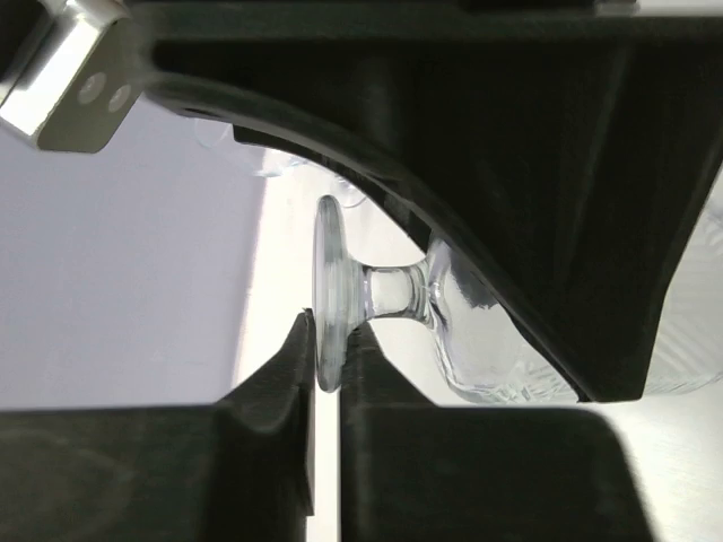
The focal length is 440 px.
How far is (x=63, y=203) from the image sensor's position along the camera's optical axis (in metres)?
0.471

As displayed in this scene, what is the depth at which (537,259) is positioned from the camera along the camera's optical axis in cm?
9.0

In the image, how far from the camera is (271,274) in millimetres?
627

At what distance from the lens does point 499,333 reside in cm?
11.4

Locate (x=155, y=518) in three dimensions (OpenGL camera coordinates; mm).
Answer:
(-14, -16, -29)

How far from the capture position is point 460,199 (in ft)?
0.271

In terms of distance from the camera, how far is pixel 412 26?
64 millimetres

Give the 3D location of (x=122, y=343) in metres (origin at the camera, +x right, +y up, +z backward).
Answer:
(-0.290, -0.081, -0.526)

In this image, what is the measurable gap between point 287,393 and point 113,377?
0.527 metres

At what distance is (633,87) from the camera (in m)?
0.074

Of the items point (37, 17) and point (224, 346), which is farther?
point (224, 346)

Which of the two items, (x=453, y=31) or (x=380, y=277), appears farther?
(x=380, y=277)

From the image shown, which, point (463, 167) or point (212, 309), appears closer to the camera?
point (463, 167)

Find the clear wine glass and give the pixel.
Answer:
(384, 296)

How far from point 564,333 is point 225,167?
60.5 centimetres

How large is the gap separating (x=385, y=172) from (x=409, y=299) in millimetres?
60

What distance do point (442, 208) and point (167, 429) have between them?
0.200 feet

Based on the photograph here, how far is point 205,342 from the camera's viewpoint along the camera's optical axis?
613 millimetres
